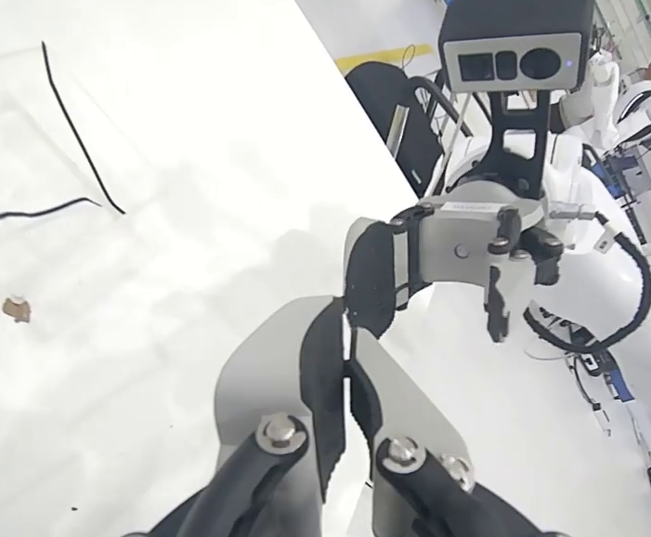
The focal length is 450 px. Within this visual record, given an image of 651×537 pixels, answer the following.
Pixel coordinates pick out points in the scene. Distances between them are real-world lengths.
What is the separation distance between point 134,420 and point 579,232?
0.303 meters

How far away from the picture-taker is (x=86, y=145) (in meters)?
0.288

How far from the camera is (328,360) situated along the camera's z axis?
11.4 centimetres

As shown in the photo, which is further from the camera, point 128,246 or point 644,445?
point 644,445

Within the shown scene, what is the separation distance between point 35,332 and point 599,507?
4.142 metres

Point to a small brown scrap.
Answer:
(16, 308)

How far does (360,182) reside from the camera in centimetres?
57.5

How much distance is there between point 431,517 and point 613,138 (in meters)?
2.560

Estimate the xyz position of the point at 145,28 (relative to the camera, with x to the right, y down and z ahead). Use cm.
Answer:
(-14.5, -19.2, 38.3)

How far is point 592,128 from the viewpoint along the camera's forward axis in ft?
7.275

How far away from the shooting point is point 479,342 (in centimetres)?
275.0

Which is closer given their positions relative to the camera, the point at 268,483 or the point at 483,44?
the point at 268,483

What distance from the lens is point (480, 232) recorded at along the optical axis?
0.230 m

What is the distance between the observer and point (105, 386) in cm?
22.5

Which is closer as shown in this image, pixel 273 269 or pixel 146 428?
pixel 146 428

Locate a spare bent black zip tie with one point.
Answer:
[58, 208]

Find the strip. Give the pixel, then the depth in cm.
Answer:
(83, 145), 27.3 cm

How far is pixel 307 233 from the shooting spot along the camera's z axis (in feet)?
1.420

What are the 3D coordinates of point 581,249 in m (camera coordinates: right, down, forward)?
(0.177, -0.014, 0.303)

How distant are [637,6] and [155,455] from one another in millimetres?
6198
